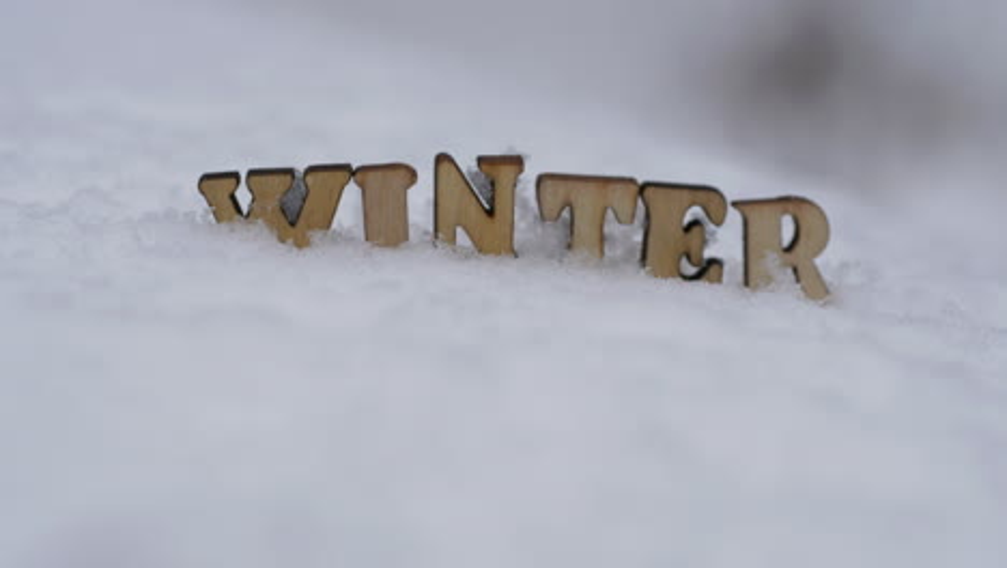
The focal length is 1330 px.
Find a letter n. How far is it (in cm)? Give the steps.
Position in the image: (472, 207)
Opposite edges: (478, 160), (483, 252)
Apparent size = sqrt((483 - 478)^2 + (252 - 160)^2) = 92 px
Actual size: about 1.9 cm
Distance from the camera = focal length * actual size / apparent size = 1330 * 1.9 / 92 = 27.5 cm
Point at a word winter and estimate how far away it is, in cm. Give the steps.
Position in the image: (554, 196)
Opposite edges: (201, 183), (825, 239)
Apparent size = sqrt((825 - 201)^2 + (239 - 183)^2) = 627 px
Actual size: about 12.5 cm
Distance from the camera = focal length * actual size / apparent size = 1330 * 12.5 / 627 = 26.5 cm
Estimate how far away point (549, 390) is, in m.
0.213
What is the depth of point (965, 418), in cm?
21.8
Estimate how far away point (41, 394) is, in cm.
20.4
